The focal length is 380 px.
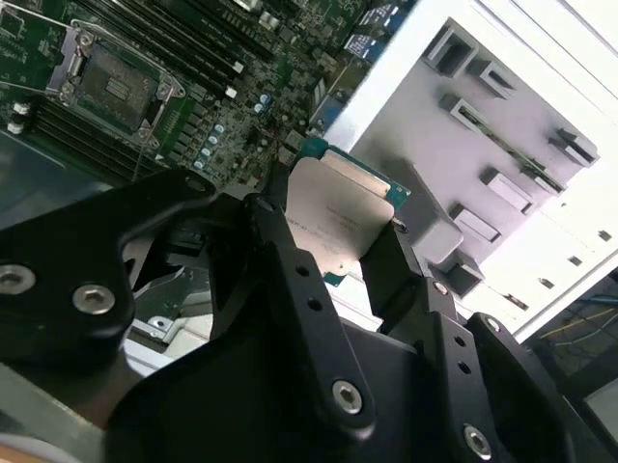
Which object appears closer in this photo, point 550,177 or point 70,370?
point 70,370

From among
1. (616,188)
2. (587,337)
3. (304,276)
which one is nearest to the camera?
(304,276)

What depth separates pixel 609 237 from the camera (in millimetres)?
423

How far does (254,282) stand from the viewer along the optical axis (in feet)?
0.302

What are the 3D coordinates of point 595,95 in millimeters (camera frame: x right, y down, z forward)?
(271, -127, 355)

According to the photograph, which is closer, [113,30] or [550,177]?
[113,30]

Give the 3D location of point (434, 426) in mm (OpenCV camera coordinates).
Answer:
(23, 37, 70)

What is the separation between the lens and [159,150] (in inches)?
14.39

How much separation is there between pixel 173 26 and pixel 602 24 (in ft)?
1.209

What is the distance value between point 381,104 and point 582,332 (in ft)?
5.685

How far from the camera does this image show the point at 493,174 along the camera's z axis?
37.6 cm

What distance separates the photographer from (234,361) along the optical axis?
0.224 ft

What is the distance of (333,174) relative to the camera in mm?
139

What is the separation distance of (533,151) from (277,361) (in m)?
0.391

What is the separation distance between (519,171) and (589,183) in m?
0.083

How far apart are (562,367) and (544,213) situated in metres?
1.546

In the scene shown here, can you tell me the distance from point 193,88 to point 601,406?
5.140ft

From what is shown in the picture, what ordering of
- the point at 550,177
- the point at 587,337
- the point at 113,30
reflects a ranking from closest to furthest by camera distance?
1. the point at 113,30
2. the point at 550,177
3. the point at 587,337

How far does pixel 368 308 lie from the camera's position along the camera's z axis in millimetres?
470

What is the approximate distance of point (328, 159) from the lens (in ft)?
0.452

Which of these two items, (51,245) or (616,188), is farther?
(616,188)

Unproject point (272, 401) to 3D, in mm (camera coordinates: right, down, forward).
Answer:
(-6, 29, 65)

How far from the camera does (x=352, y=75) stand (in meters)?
0.229
